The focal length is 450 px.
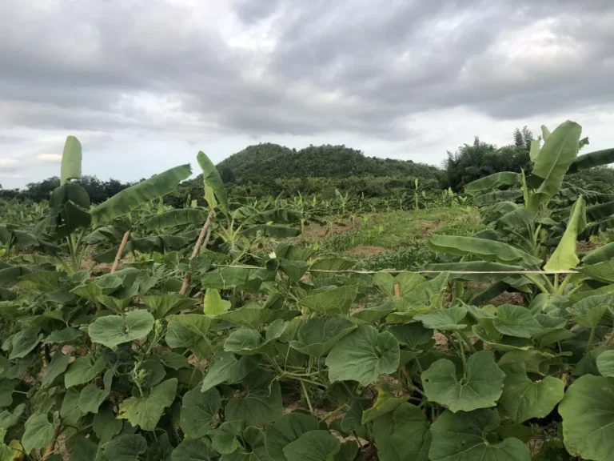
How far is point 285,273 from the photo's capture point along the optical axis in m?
1.58

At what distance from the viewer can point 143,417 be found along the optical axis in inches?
67.4

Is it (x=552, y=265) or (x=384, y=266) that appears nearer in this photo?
(x=552, y=265)

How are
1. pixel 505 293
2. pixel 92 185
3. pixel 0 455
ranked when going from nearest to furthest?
pixel 0 455
pixel 505 293
pixel 92 185

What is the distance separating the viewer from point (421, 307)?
1.16 meters

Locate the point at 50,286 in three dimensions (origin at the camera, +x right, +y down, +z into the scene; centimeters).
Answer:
(-128, 28, 226)

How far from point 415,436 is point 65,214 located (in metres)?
3.50

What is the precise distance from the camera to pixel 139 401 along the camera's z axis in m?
1.78

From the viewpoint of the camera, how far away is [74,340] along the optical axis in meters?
2.12

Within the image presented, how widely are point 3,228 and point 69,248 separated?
1.95 feet

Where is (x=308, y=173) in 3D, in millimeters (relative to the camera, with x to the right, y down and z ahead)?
(223, -6368, 50562)

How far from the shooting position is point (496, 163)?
24422 mm

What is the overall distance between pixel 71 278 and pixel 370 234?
24.6 ft

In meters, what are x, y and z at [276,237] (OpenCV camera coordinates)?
(-0.35, 0.08, 5.11)

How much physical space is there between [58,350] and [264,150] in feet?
217

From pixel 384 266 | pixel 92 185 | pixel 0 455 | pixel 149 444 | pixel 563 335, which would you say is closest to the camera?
pixel 563 335

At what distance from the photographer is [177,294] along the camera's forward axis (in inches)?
77.8

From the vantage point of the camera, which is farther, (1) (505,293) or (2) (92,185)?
(2) (92,185)

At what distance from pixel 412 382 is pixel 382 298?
3.12 metres

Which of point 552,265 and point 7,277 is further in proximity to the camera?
point 7,277

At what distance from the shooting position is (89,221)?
376 centimetres

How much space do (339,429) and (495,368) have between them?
64cm

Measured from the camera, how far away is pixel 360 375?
1.07 m
